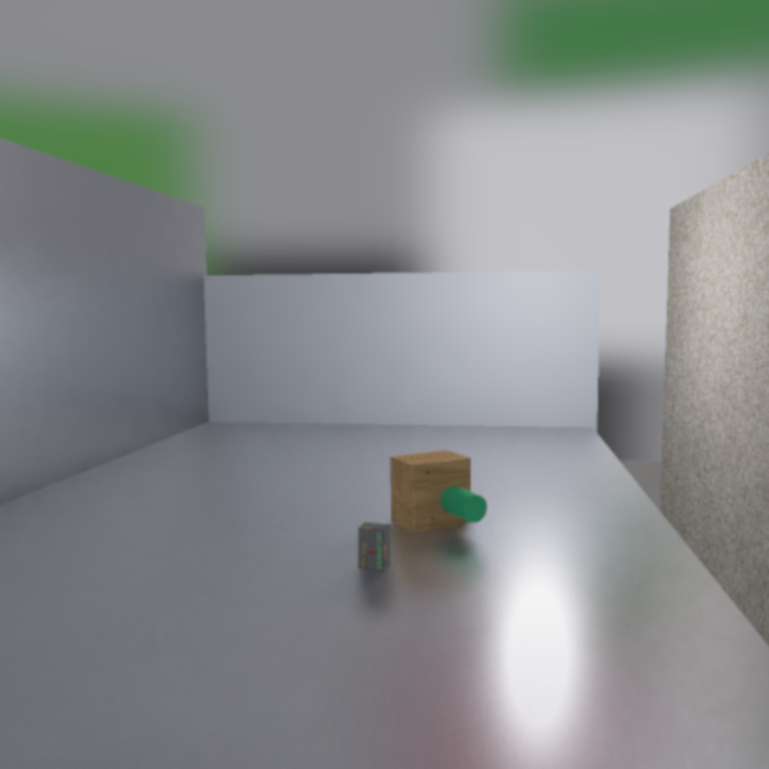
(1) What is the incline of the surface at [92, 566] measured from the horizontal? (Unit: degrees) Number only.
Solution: 0
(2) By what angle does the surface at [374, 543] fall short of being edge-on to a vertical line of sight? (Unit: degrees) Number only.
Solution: 0
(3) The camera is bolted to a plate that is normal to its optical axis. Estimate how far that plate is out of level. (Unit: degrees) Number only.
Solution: 84
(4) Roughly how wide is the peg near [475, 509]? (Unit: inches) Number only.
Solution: 1.5
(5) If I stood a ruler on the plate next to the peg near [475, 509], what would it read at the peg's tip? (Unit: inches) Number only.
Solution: 2.4
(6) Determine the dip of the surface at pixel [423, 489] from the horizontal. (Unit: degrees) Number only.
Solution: 90
